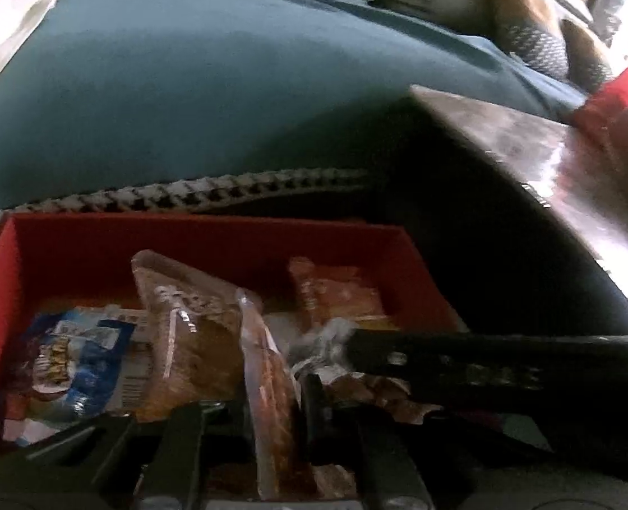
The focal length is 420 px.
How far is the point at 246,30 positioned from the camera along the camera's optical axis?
12.59 inches

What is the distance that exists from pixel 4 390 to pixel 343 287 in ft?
0.75

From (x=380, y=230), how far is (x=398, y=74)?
159mm

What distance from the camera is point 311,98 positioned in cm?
31.8

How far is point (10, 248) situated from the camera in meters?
0.21

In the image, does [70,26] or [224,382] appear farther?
[70,26]

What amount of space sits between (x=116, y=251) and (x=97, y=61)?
13.9cm

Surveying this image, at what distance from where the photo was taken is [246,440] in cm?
8.8

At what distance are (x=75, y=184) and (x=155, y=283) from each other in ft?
0.29

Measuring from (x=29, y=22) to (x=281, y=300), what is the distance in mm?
332

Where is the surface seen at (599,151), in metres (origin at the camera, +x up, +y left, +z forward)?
(0.160, -0.421, 0.503)

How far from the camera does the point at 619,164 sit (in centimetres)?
40.8

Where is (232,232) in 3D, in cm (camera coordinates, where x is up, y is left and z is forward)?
(1.5, 5.2, 27.1)

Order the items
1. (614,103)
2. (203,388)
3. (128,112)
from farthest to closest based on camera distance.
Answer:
(614,103) → (128,112) → (203,388)

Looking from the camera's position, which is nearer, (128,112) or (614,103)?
(128,112)

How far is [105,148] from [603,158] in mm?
596

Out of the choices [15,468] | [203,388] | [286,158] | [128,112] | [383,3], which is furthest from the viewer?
[383,3]

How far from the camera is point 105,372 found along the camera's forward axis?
191mm

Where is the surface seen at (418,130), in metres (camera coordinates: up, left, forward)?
(0.110, -0.093, 0.355)

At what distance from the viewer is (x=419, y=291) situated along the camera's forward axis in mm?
285

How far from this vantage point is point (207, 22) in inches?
12.85

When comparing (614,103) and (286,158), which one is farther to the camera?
(614,103)

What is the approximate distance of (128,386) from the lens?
0.641 ft
